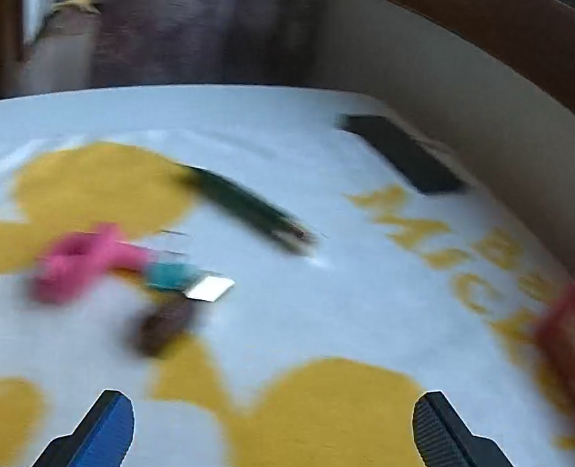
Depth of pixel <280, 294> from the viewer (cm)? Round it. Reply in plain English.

It's roughly 26 centimeters from the lens.

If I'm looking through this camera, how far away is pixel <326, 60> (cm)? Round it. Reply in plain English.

The camera is 86 centimeters from pixel <326, 60>.

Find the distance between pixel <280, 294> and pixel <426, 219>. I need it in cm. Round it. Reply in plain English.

Around 18 centimeters.

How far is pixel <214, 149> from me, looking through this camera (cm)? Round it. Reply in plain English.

Roughly 39 centimeters.

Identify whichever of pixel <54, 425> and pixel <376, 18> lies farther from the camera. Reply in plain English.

I think pixel <376, 18>.

